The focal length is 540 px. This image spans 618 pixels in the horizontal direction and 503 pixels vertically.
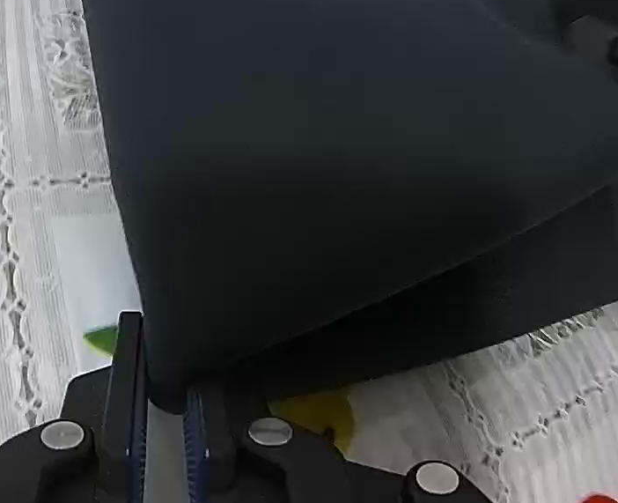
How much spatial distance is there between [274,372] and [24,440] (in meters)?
0.07

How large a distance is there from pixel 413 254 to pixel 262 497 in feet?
0.21

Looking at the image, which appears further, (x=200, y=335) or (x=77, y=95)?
(x=77, y=95)

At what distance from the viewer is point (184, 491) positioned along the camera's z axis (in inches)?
4.52

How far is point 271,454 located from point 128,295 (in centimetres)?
7.6

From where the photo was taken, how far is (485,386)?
0.17 metres

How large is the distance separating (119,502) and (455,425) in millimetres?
114

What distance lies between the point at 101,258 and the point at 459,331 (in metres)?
0.11

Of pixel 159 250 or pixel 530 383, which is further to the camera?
pixel 530 383

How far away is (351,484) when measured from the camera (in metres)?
0.08

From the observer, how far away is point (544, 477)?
0.16 meters

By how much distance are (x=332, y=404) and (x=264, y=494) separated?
0.07 metres

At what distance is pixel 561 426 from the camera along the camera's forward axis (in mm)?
170

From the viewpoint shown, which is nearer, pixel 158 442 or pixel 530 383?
pixel 158 442

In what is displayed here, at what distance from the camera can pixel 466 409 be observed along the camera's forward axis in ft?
0.53

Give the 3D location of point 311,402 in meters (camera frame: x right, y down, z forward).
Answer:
(0.002, 0.040, 0.143)

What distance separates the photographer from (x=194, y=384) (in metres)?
0.10

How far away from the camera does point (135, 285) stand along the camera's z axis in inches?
5.54

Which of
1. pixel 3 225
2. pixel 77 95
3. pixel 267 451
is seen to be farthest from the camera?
pixel 77 95

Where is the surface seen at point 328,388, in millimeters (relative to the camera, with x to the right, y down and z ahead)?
(7, 37, 144)

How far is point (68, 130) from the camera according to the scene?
0.530 feet

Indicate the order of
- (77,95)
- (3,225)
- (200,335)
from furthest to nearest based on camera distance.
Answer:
(77,95) > (3,225) > (200,335)

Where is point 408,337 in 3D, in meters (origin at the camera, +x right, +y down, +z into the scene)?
(0.031, 0.026, 0.159)
